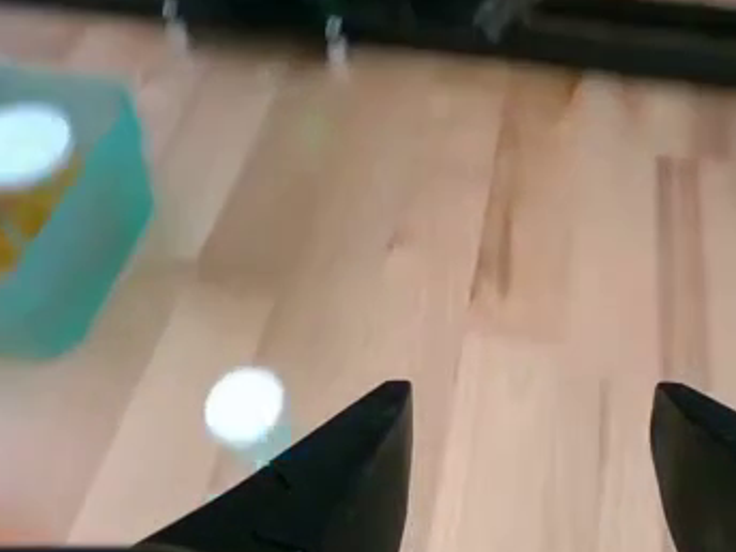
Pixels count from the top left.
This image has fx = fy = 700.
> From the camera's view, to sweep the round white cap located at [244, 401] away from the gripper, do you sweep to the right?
No.
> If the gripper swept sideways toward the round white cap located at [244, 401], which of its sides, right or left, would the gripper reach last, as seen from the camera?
Left.
